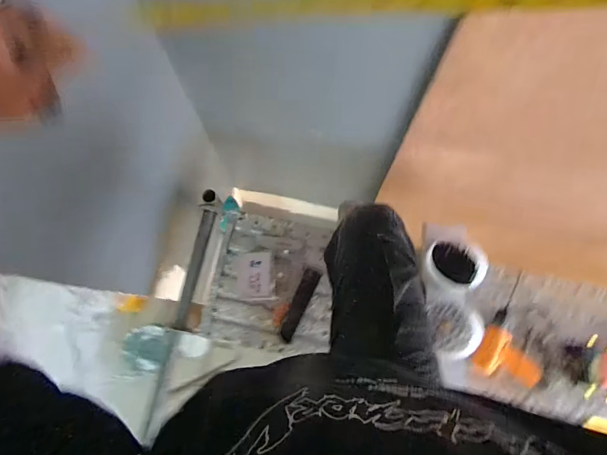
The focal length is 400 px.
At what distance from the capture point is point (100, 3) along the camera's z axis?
654mm

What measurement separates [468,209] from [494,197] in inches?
3.92

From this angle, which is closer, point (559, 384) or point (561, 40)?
point (561, 40)

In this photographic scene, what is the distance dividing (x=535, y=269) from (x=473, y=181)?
44.7cm

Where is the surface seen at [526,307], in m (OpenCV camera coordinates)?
(0.651, 0.233, 1.132)

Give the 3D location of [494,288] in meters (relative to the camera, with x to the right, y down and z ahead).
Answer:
(0.557, 0.180, 1.136)

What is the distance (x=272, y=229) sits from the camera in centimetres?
121.5

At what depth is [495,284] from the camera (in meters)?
1.14

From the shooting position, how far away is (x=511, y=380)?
106.7 centimetres

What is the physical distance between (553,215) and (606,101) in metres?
0.54

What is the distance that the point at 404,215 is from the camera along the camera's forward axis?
134.6cm

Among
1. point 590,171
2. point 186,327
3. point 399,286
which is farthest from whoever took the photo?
point 186,327

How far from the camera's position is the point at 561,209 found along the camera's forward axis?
1166 mm

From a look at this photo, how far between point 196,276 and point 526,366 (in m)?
0.99

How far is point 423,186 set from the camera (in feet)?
4.05

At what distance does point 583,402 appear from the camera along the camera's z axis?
3.515 ft

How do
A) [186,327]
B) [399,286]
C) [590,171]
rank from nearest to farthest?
[399,286] < [590,171] < [186,327]

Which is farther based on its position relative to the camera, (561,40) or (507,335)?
(507,335)

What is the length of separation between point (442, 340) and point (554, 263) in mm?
567

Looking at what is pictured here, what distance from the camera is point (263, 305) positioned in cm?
113.1

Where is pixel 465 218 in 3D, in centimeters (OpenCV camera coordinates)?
(53.2, -2.8, 128.0)

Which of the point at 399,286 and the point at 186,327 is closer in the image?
the point at 399,286

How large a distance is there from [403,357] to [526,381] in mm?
728
